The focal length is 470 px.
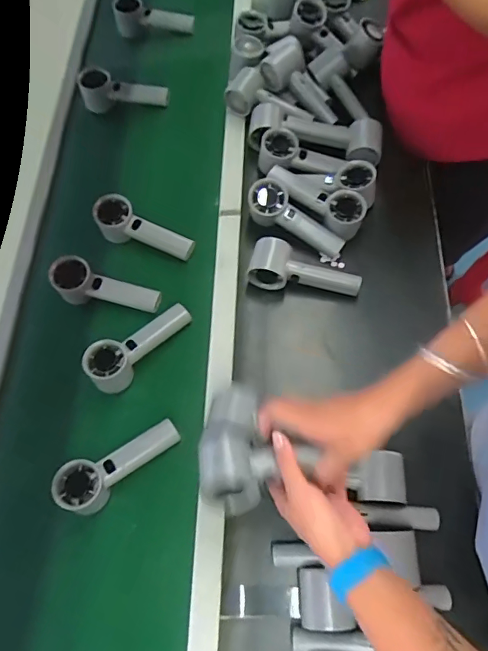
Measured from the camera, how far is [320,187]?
699 mm

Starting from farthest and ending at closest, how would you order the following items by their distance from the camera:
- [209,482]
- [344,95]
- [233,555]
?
[344,95]
[233,555]
[209,482]

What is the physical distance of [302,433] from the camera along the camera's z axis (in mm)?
452

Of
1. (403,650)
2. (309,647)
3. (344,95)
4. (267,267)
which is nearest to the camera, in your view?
(403,650)

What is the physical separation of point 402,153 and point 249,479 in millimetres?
576

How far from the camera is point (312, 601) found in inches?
19.53

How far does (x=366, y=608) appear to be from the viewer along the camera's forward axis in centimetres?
34.4

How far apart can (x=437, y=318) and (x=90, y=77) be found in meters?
0.70

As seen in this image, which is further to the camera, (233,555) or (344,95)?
(344,95)

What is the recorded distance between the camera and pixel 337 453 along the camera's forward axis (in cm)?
44.2

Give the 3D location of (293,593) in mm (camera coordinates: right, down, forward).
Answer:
(58, 310, 537)

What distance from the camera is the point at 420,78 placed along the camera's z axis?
0.65m

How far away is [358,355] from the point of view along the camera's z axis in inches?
26.13

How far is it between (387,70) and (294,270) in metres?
0.35

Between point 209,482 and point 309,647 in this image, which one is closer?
point 209,482

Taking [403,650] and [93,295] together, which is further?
[93,295]

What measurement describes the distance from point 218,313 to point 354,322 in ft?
0.64

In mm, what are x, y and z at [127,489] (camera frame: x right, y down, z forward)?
(-149, 210, 596)

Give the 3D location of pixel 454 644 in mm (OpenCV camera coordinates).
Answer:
(145, 220, 320)

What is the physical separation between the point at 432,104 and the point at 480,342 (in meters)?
0.45

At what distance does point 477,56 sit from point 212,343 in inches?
19.54

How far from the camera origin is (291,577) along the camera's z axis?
0.55 metres

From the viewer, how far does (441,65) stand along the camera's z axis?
609 mm
